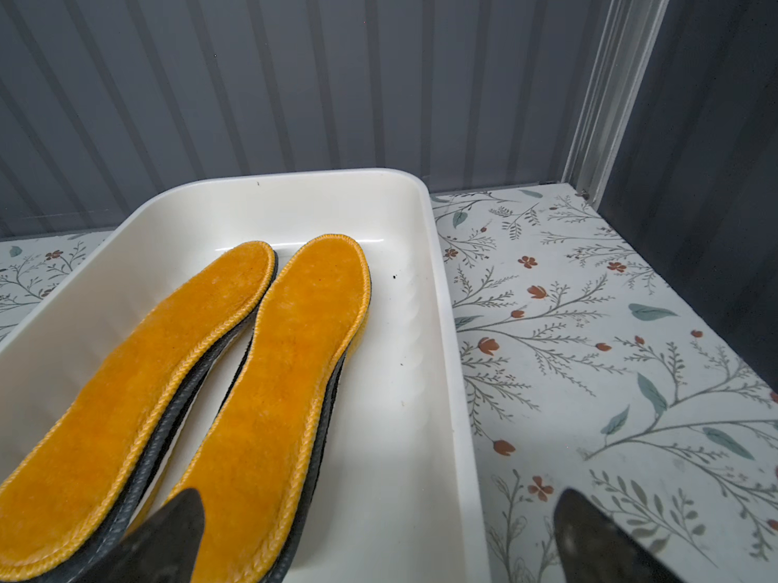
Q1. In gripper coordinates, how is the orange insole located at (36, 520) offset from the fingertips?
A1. Left 15.8 centimeters, then down 6.4 centimeters, then forward 3.9 centimeters

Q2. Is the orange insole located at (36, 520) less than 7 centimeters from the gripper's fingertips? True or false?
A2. False

